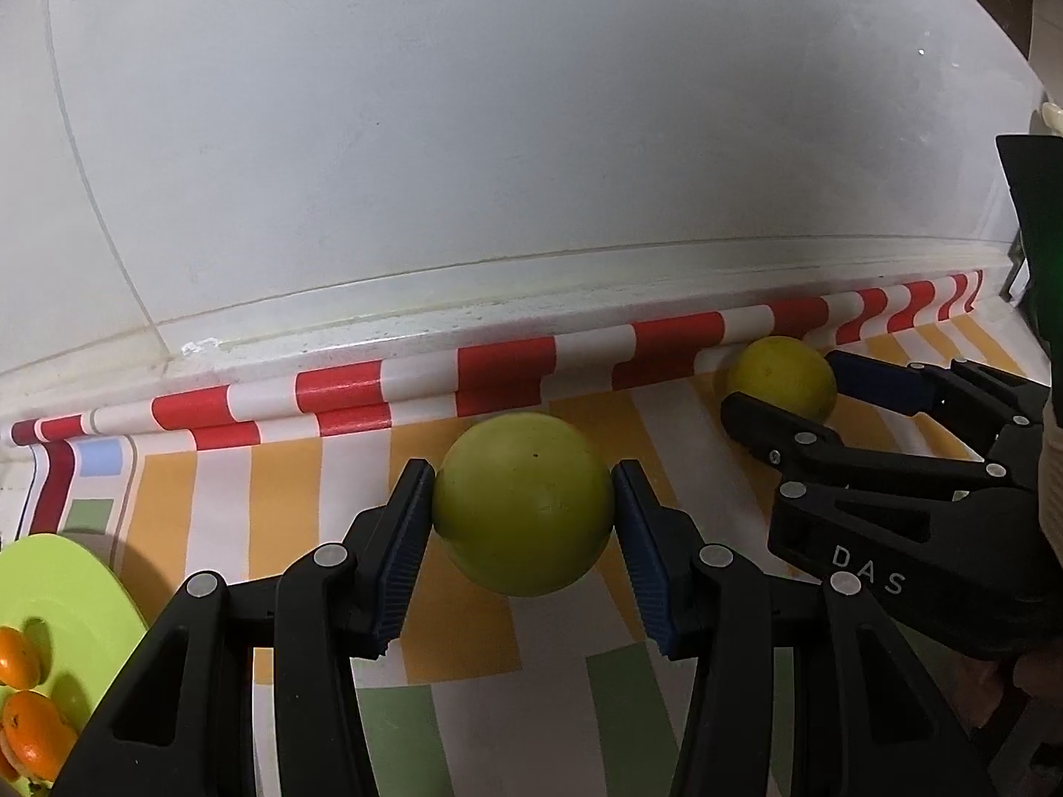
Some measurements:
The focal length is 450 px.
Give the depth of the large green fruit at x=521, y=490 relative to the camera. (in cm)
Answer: Around 9.4 cm.
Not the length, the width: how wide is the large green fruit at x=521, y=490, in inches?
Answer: Around 1.6 in.
